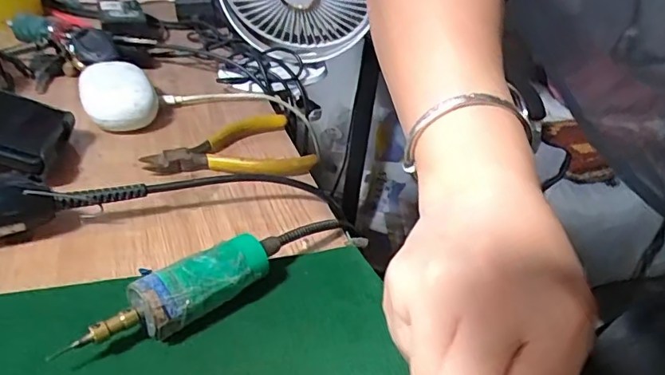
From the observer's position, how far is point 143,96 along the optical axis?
1.368 feet

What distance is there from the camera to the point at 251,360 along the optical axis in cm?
24.5

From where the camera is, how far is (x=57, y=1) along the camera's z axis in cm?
70.7

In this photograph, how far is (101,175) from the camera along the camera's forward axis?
37.3 centimetres

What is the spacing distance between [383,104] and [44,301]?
1164 mm

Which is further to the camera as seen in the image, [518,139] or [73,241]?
[73,241]

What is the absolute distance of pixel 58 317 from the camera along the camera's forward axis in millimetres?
259

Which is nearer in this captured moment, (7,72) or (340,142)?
(7,72)

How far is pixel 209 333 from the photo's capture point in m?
0.255

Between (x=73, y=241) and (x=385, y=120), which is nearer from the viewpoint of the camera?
(x=73, y=241)

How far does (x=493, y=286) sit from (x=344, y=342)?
0.114 meters

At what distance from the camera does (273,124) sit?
451 mm

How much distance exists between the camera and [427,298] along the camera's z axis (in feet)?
0.569

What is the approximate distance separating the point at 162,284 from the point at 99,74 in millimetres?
277

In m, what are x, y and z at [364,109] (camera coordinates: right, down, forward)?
(0.079, -0.191, 1.319)

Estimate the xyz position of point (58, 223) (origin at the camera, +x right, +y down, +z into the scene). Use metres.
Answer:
(-0.158, 0.021, 0.310)

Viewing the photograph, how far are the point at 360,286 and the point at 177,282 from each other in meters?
0.099

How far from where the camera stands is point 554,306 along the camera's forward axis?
0.158 m

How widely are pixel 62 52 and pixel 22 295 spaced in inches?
13.33

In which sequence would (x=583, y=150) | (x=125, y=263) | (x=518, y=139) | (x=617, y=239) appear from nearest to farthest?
1. (x=518, y=139)
2. (x=125, y=263)
3. (x=617, y=239)
4. (x=583, y=150)

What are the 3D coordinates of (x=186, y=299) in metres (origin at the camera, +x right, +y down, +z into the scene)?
(-0.067, 0.051, 0.245)

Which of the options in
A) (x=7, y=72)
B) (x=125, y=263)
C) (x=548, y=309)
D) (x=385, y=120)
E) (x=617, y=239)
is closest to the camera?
(x=548, y=309)

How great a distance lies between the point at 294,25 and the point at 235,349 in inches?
15.90
